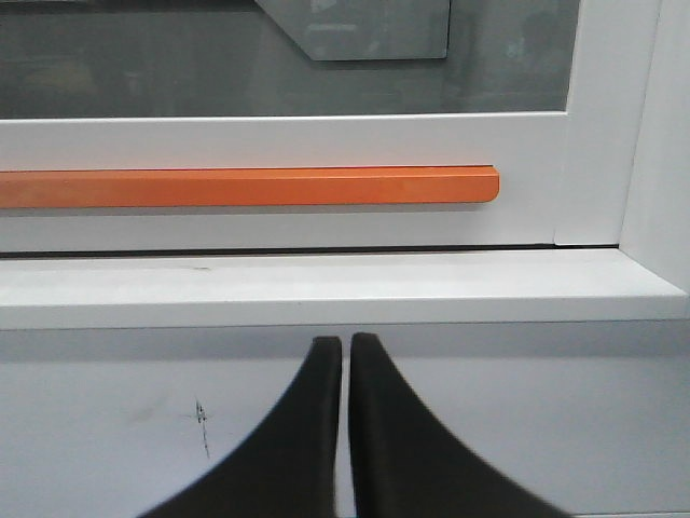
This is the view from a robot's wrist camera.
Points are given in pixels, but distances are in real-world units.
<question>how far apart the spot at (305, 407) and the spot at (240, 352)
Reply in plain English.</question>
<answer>The estimated distance from the spot at (240, 352) to the spot at (305, 407) is 12.7 in.</answer>
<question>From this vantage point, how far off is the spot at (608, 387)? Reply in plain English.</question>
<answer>The spot at (608, 387) has a depth from the camera of 16.2 in.</answer>
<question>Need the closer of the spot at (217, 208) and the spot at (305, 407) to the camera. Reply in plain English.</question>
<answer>Looking at the spot at (217, 208) and the spot at (305, 407), what sits nearer the lens is the spot at (305, 407).</answer>
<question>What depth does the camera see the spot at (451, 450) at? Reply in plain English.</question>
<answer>By my estimate, the spot at (451, 450) is 2.9 in from the camera.</answer>
